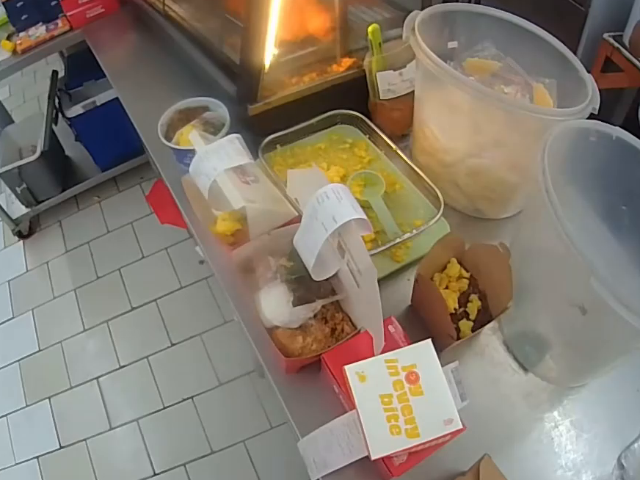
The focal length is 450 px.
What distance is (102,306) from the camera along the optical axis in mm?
1464

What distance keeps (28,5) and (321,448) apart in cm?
147.0

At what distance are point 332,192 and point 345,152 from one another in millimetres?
296

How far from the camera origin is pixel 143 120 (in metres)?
0.846

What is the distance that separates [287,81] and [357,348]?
1.426 feet

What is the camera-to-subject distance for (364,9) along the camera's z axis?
0.752 metres

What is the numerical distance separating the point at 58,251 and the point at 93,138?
1.600ft

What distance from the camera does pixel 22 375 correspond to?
1.301 meters

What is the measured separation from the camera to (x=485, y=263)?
1.976 ft

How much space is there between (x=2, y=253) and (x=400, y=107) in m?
1.724

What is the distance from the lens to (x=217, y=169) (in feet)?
1.964

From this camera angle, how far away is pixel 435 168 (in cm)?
70.9

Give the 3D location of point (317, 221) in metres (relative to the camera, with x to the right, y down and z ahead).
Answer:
(-0.003, -0.021, 0.527)

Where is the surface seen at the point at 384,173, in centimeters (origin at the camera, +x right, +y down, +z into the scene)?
(11.3, -11.4, 76.3)

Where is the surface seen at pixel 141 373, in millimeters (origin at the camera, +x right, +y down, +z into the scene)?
(-577, 436, 1344)

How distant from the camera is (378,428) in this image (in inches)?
17.43

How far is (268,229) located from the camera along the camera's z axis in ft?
2.051
